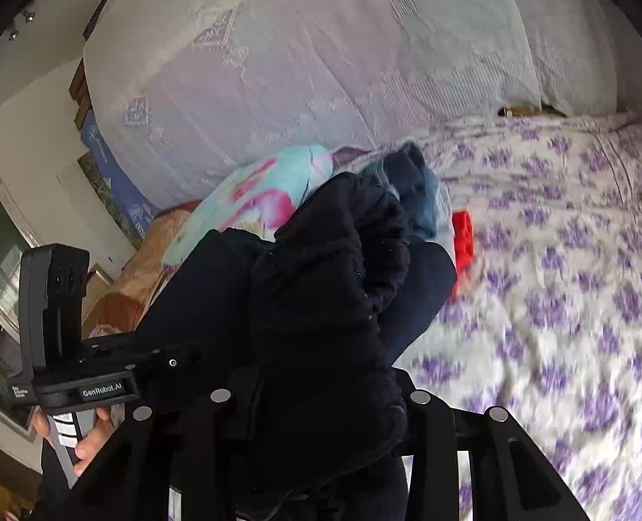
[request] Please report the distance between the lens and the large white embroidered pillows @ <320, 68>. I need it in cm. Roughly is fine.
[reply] 54 cm.
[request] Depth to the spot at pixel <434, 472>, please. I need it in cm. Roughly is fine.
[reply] 4 cm.
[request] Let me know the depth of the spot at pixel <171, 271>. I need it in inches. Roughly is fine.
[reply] 28 in.
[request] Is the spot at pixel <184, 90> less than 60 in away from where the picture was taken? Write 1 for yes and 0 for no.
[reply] 1
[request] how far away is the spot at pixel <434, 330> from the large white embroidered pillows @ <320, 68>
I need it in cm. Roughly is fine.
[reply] 62 cm.
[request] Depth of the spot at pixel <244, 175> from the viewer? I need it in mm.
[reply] 736 mm.
